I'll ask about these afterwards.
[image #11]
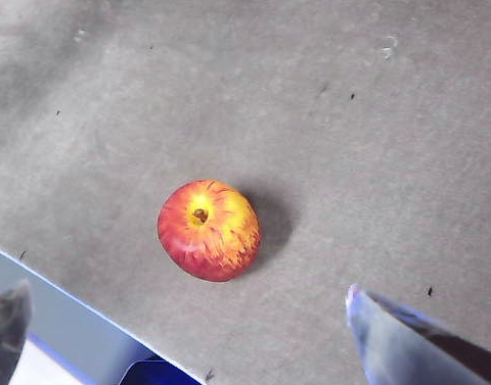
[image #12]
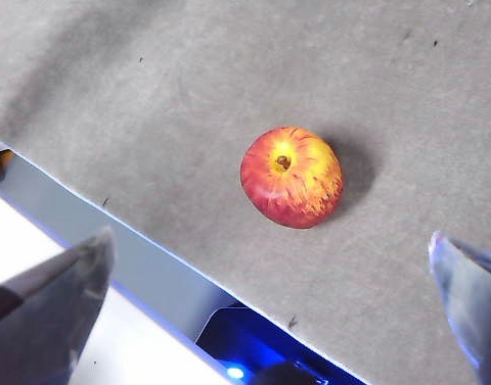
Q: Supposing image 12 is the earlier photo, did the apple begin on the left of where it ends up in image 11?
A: No.
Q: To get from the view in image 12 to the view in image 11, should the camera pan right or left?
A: Right.
